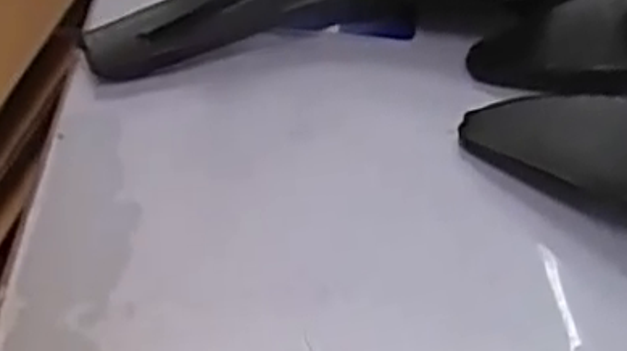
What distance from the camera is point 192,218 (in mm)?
394

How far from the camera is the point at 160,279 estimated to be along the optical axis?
378 millimetres

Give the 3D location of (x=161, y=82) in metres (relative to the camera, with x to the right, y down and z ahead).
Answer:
(-0.064, -0.040, 0.442)

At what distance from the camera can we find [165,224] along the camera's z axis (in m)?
0.392

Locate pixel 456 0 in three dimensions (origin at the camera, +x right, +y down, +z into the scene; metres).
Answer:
(0.064, -0.078, 0.447)

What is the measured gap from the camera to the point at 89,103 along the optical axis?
43.4cm

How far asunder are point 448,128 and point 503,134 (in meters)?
0.023

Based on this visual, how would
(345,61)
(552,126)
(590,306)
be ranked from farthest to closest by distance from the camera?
(345,61) > (552,126) > (590,306)

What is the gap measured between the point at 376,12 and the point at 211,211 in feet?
0.404

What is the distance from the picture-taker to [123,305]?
36.9 centimetres

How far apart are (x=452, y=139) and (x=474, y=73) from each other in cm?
4.4

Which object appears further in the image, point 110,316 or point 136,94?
point 136,94

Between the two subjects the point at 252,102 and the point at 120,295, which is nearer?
the point at 120,295

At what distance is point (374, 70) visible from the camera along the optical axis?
1.467 feet

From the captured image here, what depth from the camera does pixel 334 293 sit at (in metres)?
0.375

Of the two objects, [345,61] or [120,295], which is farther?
[345,61]

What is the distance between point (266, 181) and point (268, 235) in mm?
24

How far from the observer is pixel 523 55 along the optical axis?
0.440 m

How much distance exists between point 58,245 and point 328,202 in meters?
0.098

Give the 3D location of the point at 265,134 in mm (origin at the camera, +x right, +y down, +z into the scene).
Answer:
(-19, -17, 416)

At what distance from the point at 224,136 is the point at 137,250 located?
63mm

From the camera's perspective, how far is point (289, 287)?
377 mm

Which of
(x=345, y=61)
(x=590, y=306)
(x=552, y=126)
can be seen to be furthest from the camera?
(x=345, y=61)
